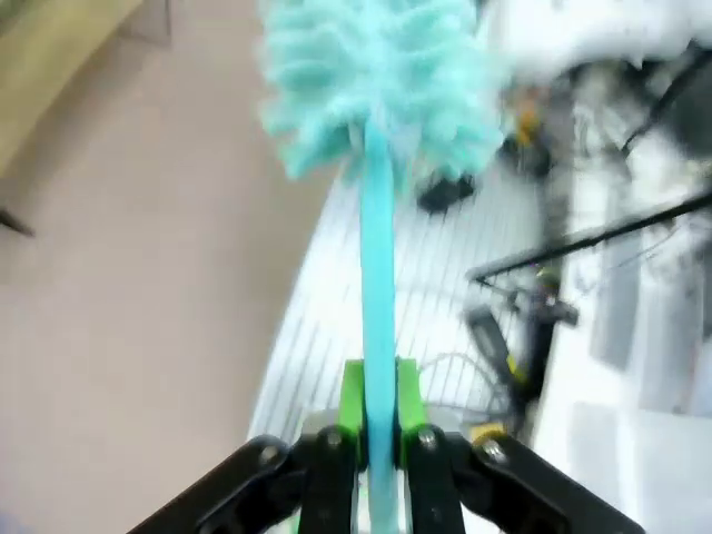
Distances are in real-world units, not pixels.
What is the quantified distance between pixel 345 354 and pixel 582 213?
60.0 centimetres

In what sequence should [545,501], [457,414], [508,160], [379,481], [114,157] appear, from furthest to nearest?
[508,160] → [457,414] → [114,157] → [379,481] → [545,501]

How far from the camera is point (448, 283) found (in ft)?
2.558

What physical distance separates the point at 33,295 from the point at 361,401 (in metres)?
0.530

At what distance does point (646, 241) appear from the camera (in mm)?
860

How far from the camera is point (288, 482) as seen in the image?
0.095 metres

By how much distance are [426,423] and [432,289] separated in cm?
67.0

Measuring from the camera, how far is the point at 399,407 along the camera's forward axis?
11.6cm

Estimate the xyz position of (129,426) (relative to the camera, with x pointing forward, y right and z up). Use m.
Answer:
(0.436, -0.293, -0.197)

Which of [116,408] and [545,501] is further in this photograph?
[116,408]

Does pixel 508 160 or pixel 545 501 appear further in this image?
pixel 508 160

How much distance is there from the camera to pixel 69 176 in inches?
18.24

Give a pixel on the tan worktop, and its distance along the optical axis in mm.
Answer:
(45,57), 330 mm

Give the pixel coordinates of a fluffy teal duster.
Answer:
[373,78]

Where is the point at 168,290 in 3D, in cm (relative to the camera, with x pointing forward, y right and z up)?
(48.5, -24.5, -2.3)

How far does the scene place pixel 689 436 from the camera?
345 mm

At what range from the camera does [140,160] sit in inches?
19.77

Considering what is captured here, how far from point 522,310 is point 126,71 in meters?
0.892

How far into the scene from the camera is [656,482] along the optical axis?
0.398 metres
